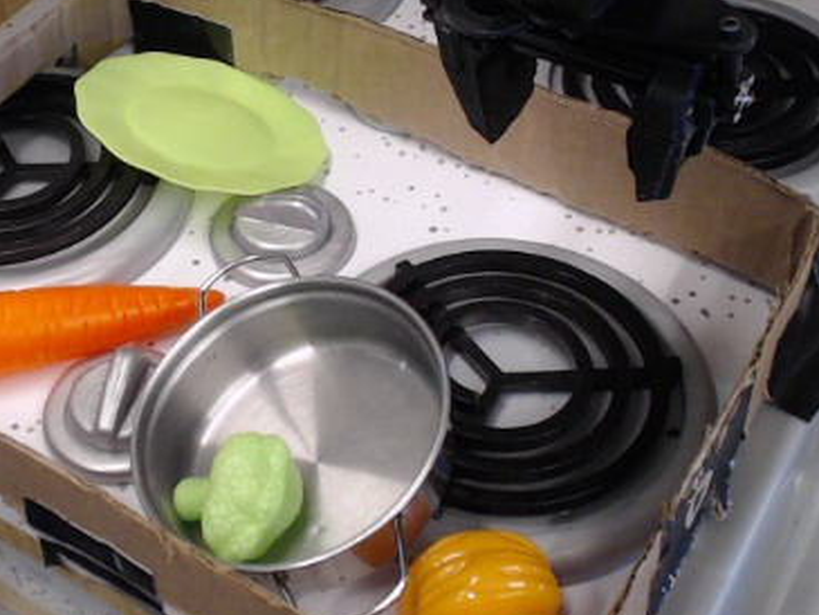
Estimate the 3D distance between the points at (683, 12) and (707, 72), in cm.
1.9
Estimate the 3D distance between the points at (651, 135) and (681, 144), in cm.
0.8
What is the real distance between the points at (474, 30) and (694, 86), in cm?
6.6
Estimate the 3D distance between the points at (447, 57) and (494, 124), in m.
0.03
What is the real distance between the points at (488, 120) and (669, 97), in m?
0.07
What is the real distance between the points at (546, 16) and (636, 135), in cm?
4.3
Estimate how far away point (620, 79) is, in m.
0.38
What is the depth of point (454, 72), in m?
0.41
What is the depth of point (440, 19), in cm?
39.6
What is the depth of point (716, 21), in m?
0.35
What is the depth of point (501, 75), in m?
0.42
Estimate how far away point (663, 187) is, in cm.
38.8
